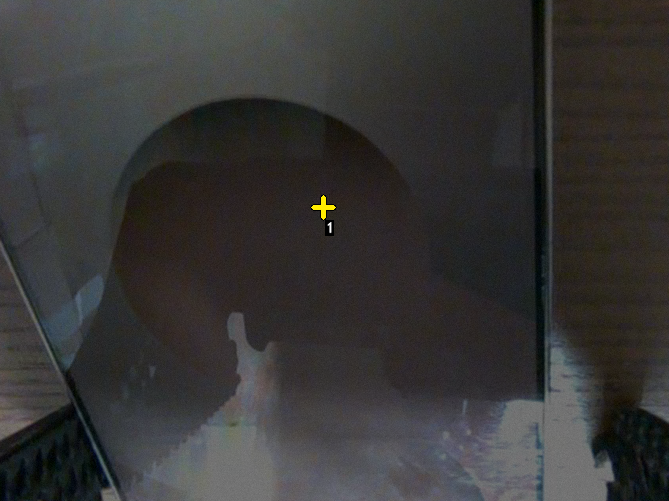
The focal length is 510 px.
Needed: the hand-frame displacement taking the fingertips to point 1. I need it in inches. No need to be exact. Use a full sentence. The TCP reaches point 1 after a tool-frame translation of 0 in to the left, 2 in up and 0 in back.
